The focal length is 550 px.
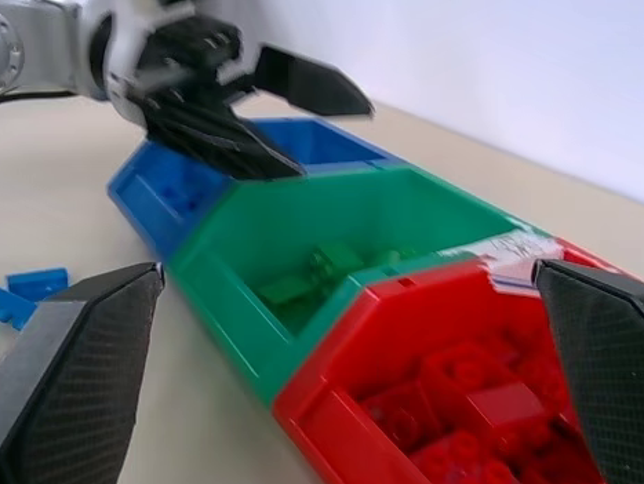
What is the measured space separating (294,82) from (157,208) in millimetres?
115

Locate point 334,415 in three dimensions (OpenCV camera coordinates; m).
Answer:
(0.005, 0.067, 0.212)

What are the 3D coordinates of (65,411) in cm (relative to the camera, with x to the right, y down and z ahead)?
(-3.0, 2.0, 6.5)

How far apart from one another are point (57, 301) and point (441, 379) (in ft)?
0.618

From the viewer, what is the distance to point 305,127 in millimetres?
456

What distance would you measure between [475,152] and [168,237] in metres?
0.502

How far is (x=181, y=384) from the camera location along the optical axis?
0.265m

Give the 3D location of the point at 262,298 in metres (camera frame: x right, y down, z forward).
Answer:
(-0.034, 0.032, 0.316)

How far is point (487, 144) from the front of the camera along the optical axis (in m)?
0.759

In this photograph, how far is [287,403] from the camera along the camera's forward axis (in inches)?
8.74

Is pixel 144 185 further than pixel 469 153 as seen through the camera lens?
No

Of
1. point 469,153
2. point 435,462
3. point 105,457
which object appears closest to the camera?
point 105,457

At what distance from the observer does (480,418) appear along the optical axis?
21.6 centimetres

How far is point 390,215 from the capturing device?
37.8 cm

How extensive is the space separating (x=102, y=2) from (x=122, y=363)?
265 millimetres

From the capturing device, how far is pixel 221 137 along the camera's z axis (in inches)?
9.83

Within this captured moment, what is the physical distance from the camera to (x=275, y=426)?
248 millimetres

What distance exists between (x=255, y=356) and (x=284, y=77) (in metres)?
0.170

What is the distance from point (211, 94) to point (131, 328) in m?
0.219

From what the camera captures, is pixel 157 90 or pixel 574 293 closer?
pixel 574 293

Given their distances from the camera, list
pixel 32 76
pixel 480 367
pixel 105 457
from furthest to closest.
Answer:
1. pixel 32 76
2. pixel 480 367
3. pixel 105 457

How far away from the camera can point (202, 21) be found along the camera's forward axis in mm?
279
